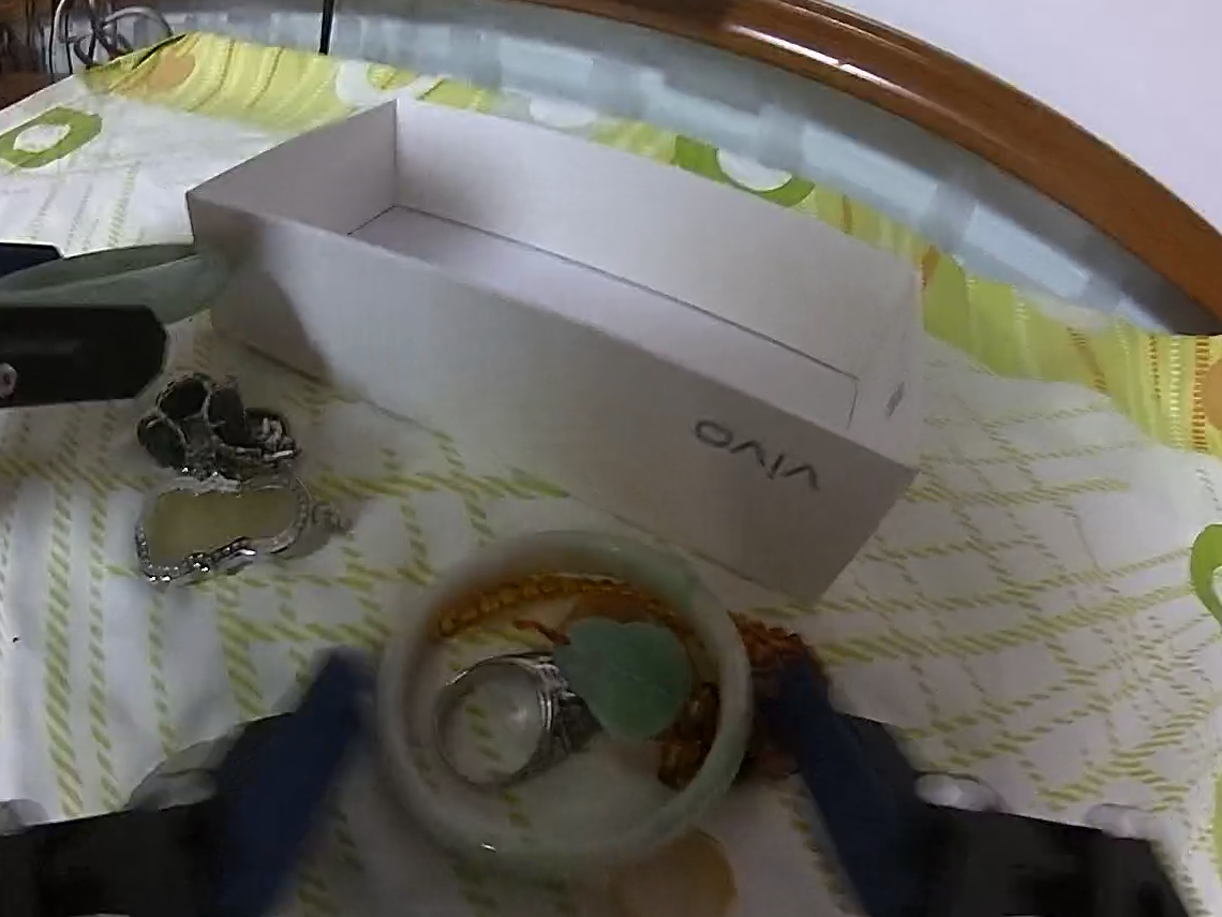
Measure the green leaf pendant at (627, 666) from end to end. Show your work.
Physical size ≈ 2.5 cm
Endpoints: (587, 618), (674, 722)
Size in the image = √((674 − 587)² + (722 − 618)²) = 136 px
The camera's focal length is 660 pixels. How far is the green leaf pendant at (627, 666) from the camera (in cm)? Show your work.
Depth = focal length × physical size ÷ size in the image = 660 × 2.5 ÷ 136 = 12.1 cm
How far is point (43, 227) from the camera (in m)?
0.203
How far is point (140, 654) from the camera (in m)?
0.112
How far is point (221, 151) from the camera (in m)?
0.251
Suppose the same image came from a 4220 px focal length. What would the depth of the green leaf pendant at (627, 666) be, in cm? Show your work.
Depth = focal length × physical size ÷ size in the image = 4220 × 2.5 ÷ 136 = 77.6 cm
